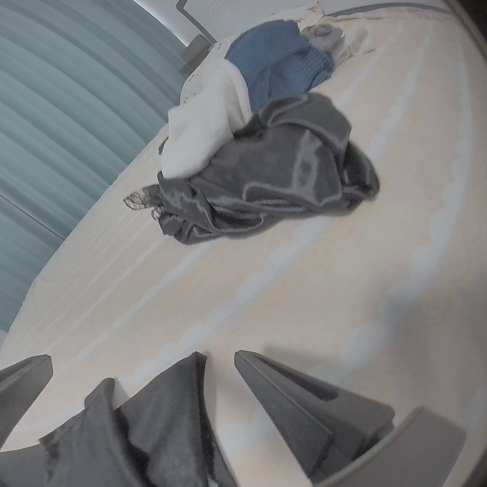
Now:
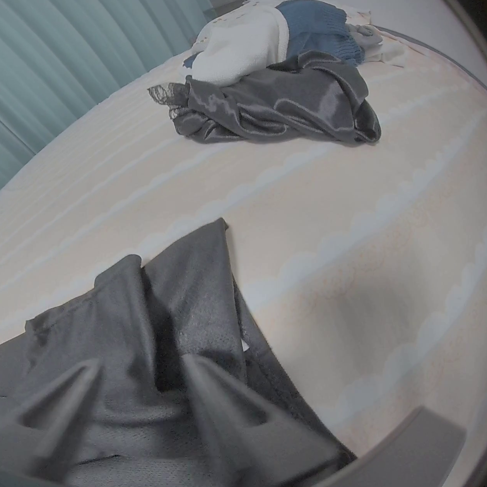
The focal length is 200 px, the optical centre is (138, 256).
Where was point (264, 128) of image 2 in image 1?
[239, 221]
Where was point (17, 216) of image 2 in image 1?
[46, 313]
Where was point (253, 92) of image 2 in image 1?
[220, 180]
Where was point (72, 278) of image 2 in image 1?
[84, 395]
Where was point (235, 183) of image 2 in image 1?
[215, 300]
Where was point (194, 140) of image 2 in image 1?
[179, 241]
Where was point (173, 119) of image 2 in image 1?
[157, 219]
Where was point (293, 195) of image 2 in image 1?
[274, 315]
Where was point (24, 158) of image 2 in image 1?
[54, 243]
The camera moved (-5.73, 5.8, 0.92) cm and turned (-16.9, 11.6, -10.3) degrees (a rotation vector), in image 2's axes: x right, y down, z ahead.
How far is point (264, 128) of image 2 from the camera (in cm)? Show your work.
In image 1: (239, 221)
Lens distortion: too large to triangulate
Depth ≈ 15.2 cm
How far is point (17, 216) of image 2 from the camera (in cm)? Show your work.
In image 1: (46, 313)
Lens distortion: too large to triangulate
Depth ≈ 47.9 cm
